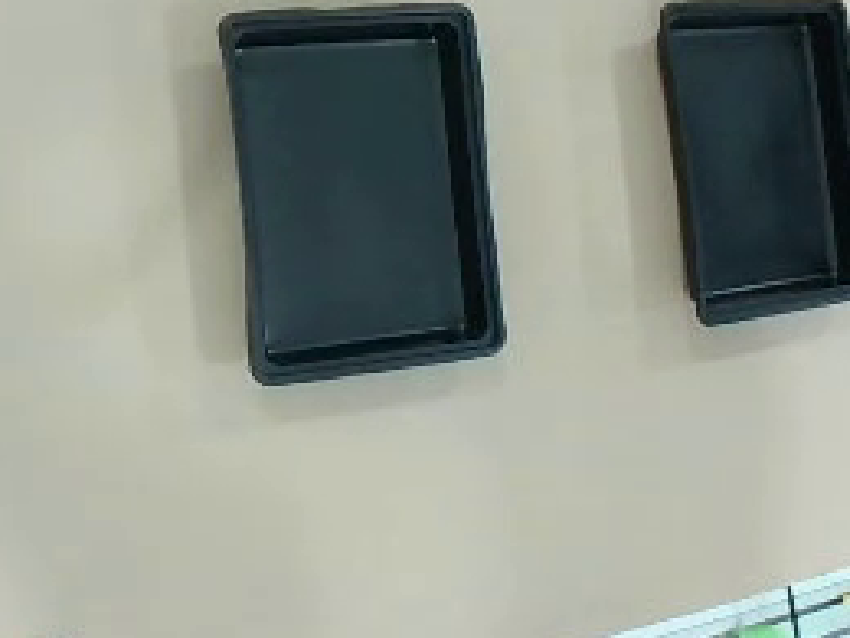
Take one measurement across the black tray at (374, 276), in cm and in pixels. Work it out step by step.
True size: about 18.8 cm
Edge pixels: (346, 11), (378, 366)
Apparent size = sqrt((378 - 346)^2 + (366 - 11)^2) = 356 px
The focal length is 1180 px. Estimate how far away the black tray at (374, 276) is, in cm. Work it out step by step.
Depth = focal length * true size / apparent size = 1180 * 18.8 / 356 = 62.3 cm
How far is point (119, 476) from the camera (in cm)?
60.4
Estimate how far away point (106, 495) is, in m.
0.60
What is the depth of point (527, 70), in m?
0.66
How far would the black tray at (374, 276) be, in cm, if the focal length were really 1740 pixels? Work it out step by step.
Depth = focal length * true size / apparent size = 1740 * 18.8 / 356 = 91.9 cm
